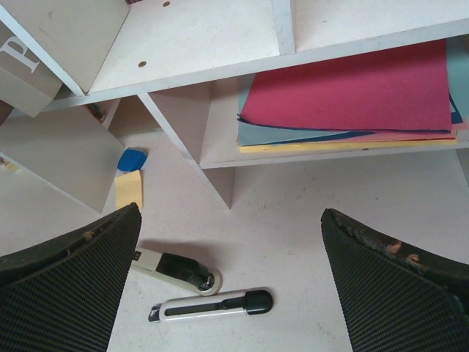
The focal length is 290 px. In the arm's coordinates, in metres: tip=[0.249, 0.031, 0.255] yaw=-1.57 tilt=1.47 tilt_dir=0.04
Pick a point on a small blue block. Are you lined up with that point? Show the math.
Small blue block: pixel (133, 159)
Where the gripper would land if it went straight down: (294, 303)
Offset right in the image ≈ -0.270 m
Offset up in the image ≈ 0.258 m
Image right, in the arm's axes = (cos(yaw), sin(yaw)) = (cos(-1.57), sin(-1.57)) = (0.001, -1.000)
Image up, in the arm's axes = (-sin(yaw), cos(yaw)) = (1.000, 0.001)
Move = offset right × image right + offset up × image up = -0.270 × (0.001, -1.000) + 0.258 × (1.000, 0.001) = (0.258, 0.270) m
Target = tip + move = (0.249, 0.031) + (0.258, 0.270) = (0.507, 0.301) m
Length of the move = √(0.258² + 0.270²) = 0.373 m
Lined up (within 0.02 m)? 0.373 ≥ 0.02, so no
